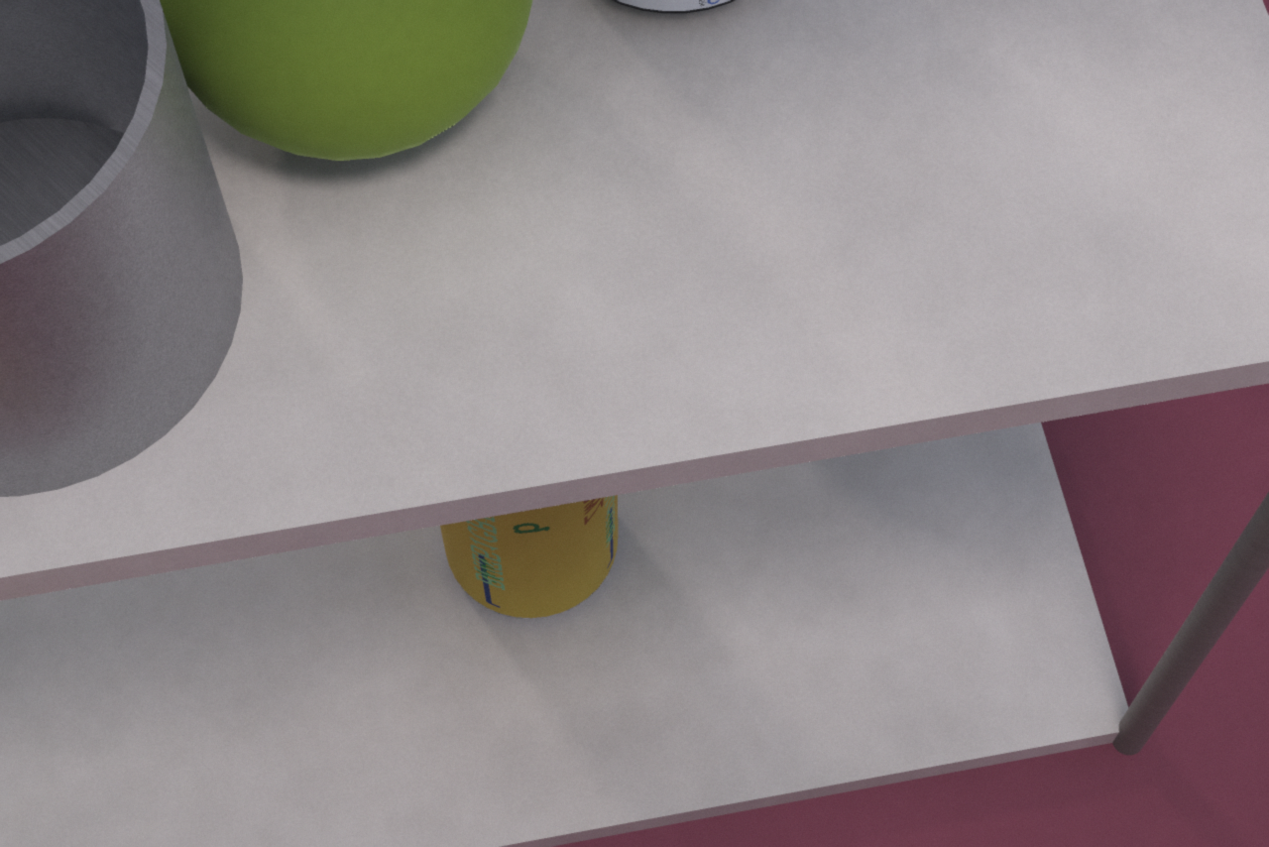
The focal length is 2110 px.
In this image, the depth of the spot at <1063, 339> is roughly 40.9 centimeters.
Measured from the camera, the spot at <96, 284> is 34.8 centimeters away.
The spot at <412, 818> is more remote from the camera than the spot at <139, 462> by 21.4 centimeters.
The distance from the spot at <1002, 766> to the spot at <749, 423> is 26.5 centimeters.
